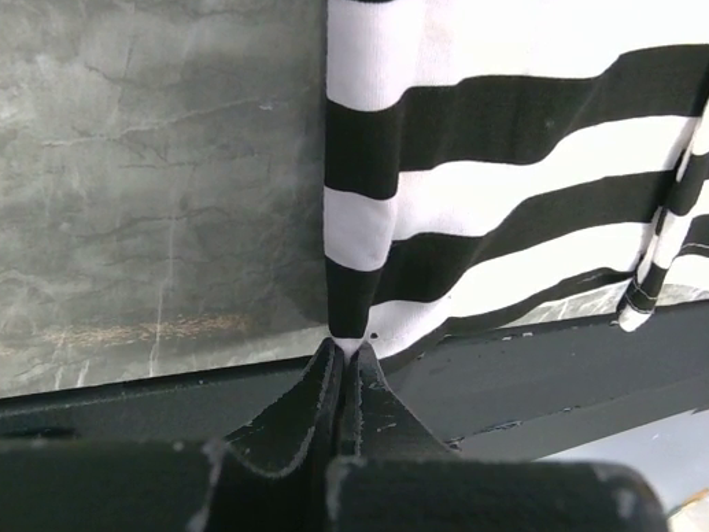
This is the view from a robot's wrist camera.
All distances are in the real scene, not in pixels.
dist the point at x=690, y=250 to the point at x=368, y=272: 13.7 cm
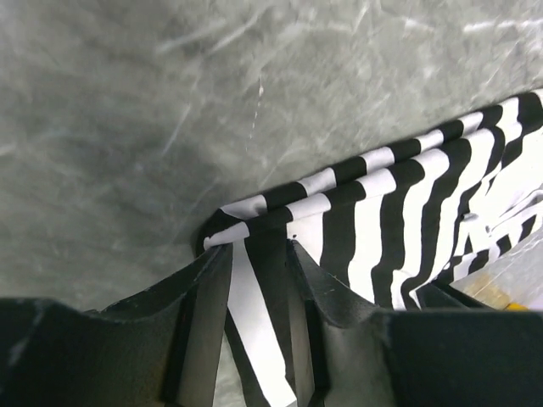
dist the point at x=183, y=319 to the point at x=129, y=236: 6.9 cm
